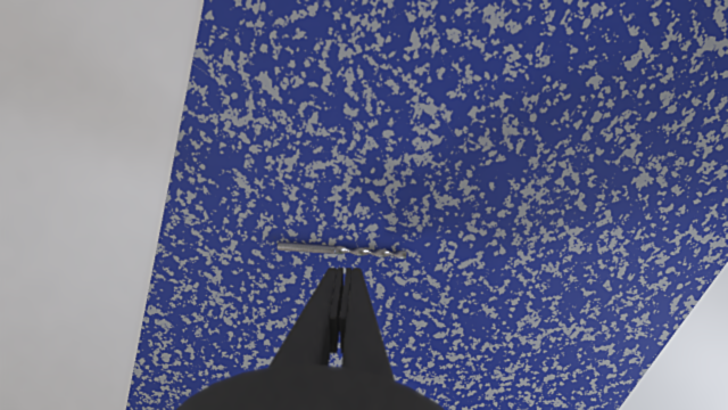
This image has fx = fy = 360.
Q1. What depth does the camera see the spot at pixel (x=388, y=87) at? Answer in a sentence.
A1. The z-distance from the camera to the spot at pixel (x=388, y=87) is 16.0cm.

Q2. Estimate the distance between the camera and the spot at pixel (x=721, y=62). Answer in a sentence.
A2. The scene depth at the spot at pixel (x=721, y=62) is 15.6cm.

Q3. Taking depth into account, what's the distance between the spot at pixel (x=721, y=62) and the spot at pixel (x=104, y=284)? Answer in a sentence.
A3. In the real scene, the spot at pixel (x=721, y=62) and the spot at pixel (x=104, y=284) are separated by 31.0cm, point to point.

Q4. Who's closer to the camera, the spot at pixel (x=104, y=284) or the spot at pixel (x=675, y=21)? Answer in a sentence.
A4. Comparing the spot at pixel (x=104, y=284) with the spot at pixel (x=675, y=21), the nearer to the camera is the spot at pixel (x=675, y=21).

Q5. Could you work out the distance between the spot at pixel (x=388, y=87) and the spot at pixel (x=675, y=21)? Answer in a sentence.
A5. The estimated distance from the spot at pixel (x=675, y=21) to the spot at pixel (x=388, y=87) is 12.1cm.

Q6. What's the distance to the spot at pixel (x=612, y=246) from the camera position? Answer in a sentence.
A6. The camera sees the spot at pixel (x=612, y=246) at a depth of 18.3cm.

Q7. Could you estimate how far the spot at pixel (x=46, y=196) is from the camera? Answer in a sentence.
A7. In camera coordinates, the spot at pixel (x=46, y=196) has a depth of 17.7cm.

